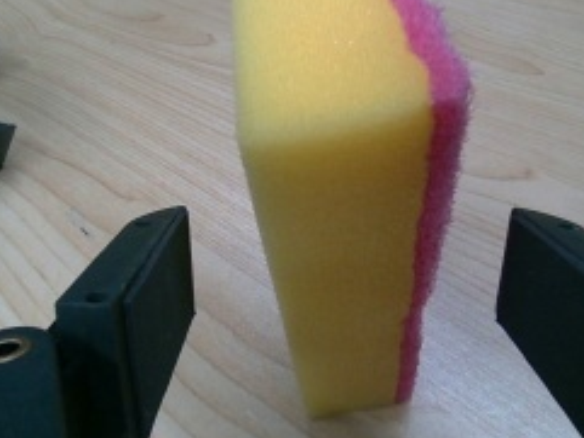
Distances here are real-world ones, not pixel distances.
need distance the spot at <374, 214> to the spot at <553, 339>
About 0.037m, straight-line.

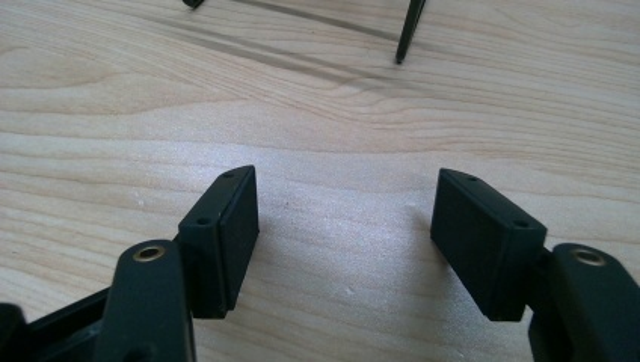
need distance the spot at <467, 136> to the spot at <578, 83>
About 0.063m, straight-line.

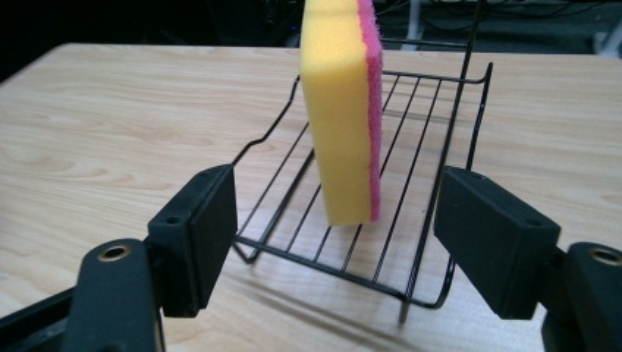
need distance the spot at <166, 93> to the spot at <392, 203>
About 0.313m, straight-line.

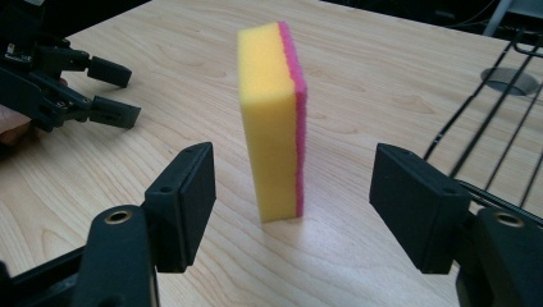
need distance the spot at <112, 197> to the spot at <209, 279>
About 0.110m, straight-line.

